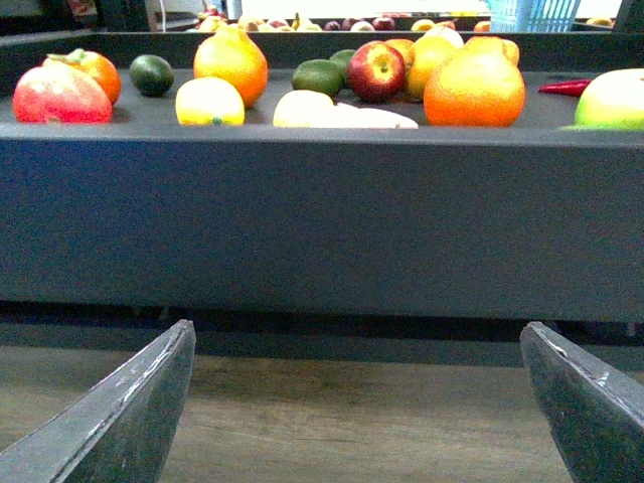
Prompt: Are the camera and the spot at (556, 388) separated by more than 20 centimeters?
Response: No

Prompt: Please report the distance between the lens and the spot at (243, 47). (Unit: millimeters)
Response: Close to 517 millimeters.

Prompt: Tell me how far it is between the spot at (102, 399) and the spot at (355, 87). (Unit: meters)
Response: Best guess: 0.545 meters.

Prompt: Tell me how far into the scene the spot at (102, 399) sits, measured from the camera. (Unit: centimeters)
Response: About 7.0 centimeters from the camera.

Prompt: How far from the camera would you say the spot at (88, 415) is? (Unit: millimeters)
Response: Somewhere near 66 millimeters.

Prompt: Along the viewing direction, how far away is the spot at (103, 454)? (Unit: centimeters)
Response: Looks like 6.5 centimeters.

